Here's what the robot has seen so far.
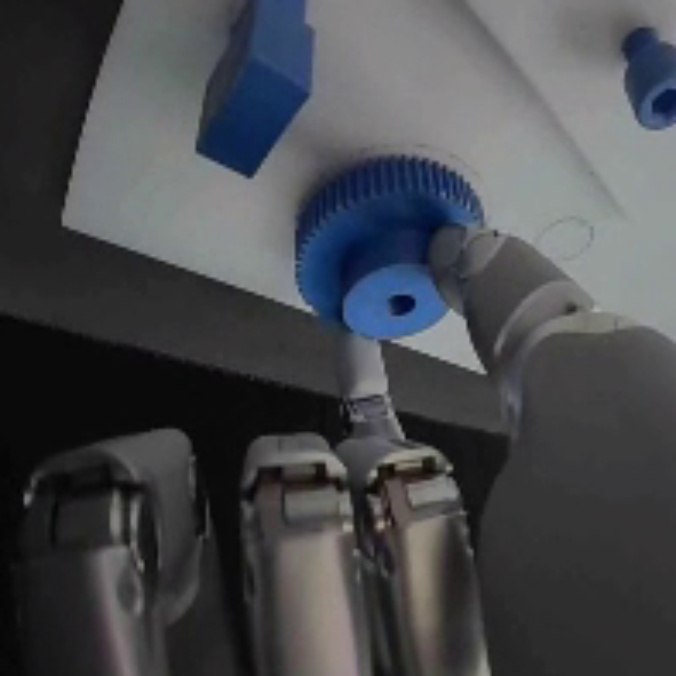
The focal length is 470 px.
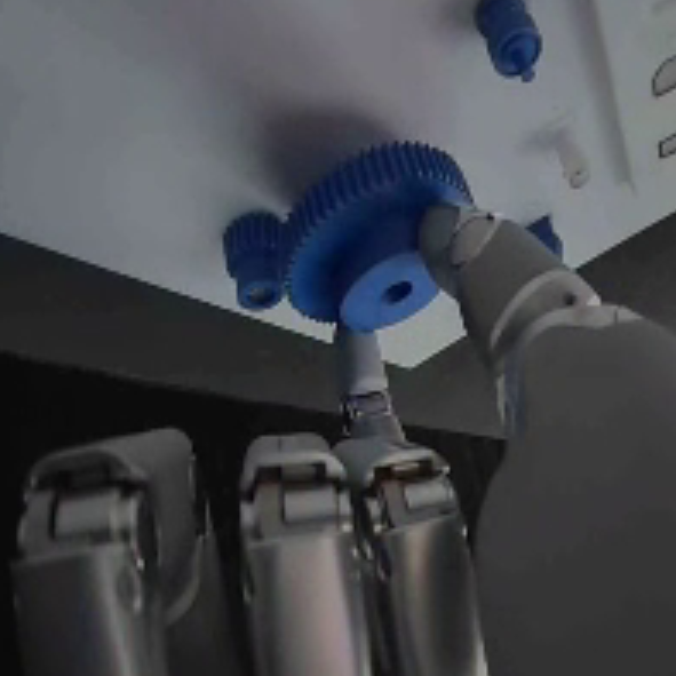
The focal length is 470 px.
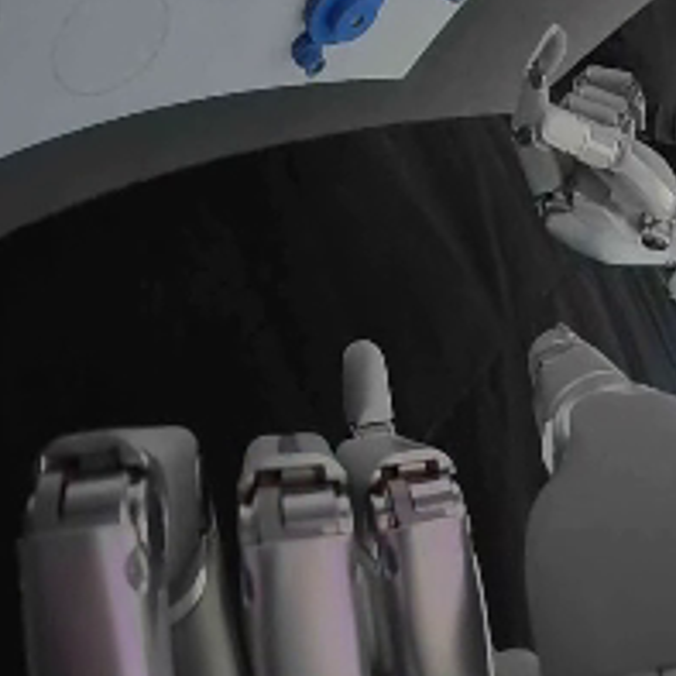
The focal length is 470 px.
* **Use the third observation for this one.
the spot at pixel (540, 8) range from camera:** 46 cm
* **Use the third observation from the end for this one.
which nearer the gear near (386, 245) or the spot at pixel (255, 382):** the gear near (386, 245)
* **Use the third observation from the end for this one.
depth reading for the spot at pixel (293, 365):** 22 cm
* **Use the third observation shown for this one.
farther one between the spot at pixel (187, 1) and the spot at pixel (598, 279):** the spot at pixel (598, 279)
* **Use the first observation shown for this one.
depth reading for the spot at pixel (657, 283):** 17 cm
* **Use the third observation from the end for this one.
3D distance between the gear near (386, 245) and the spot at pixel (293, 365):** 11 cm
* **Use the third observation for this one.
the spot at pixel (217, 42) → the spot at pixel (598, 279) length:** 157 cm
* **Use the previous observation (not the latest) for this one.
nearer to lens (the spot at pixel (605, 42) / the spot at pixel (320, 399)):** the spot at pixel (605, 42)
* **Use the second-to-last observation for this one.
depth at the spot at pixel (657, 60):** 11 cm
